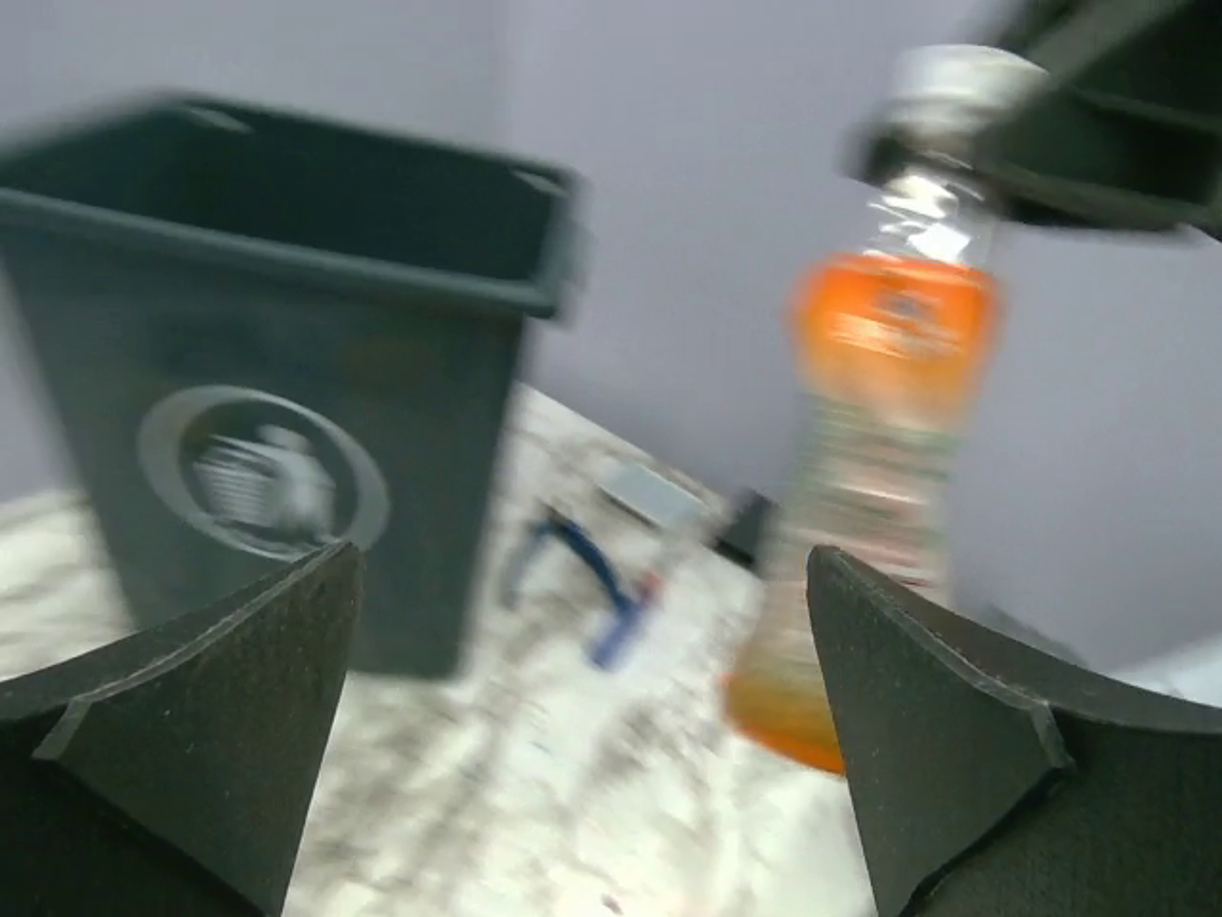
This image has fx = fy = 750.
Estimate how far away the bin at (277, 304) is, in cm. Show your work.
True size ≈ 25.9 cm
Opposite edges: (27, 330), (500, 427)
Size in the image = sqrt((500 - 27)^2 + (427 - 330)^2) = 483 px
Distance = focal length * true size / size in the image = 750 * 25.9 / 483 = 40.2 cm
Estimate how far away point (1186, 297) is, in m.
0.574
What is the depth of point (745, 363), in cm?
83.4
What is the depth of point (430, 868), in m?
0.466
